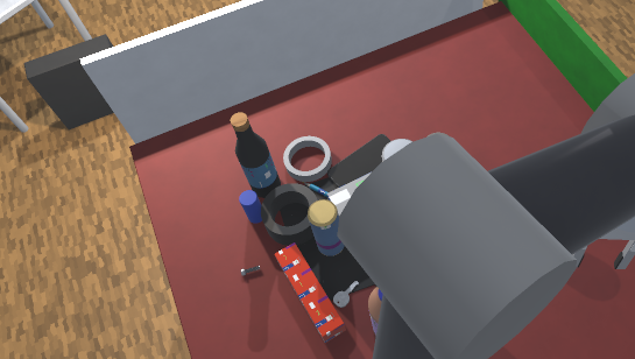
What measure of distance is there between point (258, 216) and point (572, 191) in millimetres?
878

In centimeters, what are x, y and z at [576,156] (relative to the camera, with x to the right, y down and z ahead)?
(19.5, -1.7, 46.4)

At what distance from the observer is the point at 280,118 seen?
4.615 ft

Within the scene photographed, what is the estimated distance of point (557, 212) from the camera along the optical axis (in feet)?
1.383

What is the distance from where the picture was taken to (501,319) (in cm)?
36.6

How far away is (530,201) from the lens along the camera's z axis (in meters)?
0.414

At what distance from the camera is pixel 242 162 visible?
1201 mm

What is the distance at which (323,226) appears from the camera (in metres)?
1.108

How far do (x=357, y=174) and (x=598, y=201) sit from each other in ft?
2.803

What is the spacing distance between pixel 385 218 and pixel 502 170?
0.349 feet

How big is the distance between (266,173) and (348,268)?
0.241 m

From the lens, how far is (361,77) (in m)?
1.434

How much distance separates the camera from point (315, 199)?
48.47 inches

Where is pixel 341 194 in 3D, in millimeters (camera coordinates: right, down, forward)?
(46, 27, 1197)

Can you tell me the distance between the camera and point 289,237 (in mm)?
1210

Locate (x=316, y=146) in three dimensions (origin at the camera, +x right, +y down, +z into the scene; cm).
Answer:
(-0.2, -7.0, 135.0)
